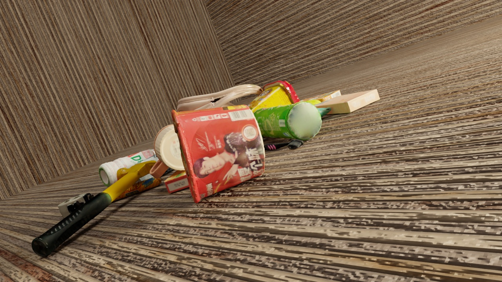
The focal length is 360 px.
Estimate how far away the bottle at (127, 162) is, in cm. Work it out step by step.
Opposite edges: (99, 176), (157, 159)
Actual size across the line of sight ≈ 17.3 cm
Size in the image = √((157 - 99)² + (176 - 159)²) = 60 px
Distance = focal length × actual size / size in the image = 360 × 17.3 / 60 = 103.8 cm
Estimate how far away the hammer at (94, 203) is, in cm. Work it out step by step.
Opposite edges: (35, 253), (148, 161)
Actual size across the line of sight ≈ 26.8 cm
Size in the image = √((148 - 35)² + (253 - 161)²) = 146 px
Distance = focal length × actual size / size in the image = 360 × 26.8 / 146 = 66.1 cm
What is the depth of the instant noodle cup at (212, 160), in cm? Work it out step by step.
Opposite edges: (174, 110), (197, 202)
Actual size across the line of sight ≈ 13.8 cm
Size in the image = √((197 - 174)² + (202 - 110)²) = 95 px
Distance = focal length × actual size / size in the image = 360 × 13.8 / 95 = 52.3 cm
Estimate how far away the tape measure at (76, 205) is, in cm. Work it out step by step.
Opposite edges: (60, 213), (91, 194)
Actual size across the line of sight ≈ 8.1 cm
Size in the image = √((91 - 60)² + (213 - 194)²) = 36 px
Distance = focal length × actual size / size in the image = 360 × 8.1 / 36 = 81.0 cm
